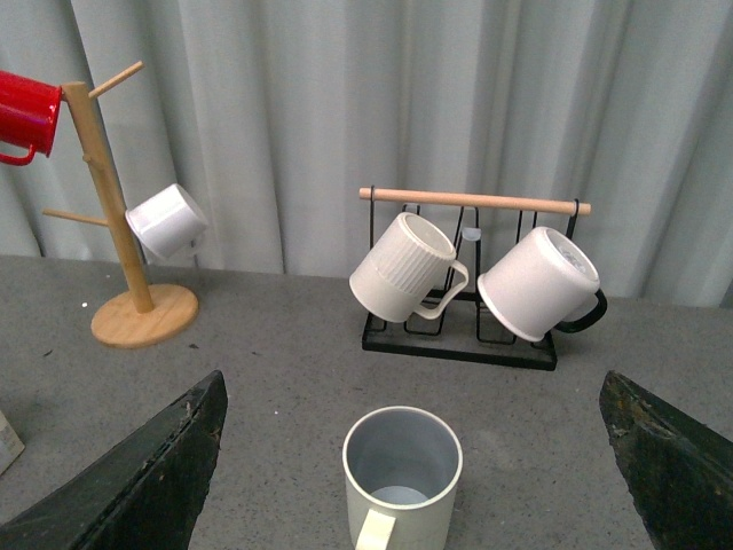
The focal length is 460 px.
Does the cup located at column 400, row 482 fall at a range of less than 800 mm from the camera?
Yes
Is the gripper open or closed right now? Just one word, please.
Open
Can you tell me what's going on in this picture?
Several mugs are arranged on a dark grey surface in front of a grey curtain, some on a wooden mug tree, some on a black drying rack, and one standing between the dark gripper fingers.
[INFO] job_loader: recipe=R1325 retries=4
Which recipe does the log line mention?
Recipe R1325
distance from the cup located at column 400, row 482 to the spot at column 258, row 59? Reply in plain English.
About 493 mm apart.
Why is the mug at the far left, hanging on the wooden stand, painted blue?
That mug is actually red, not blue.
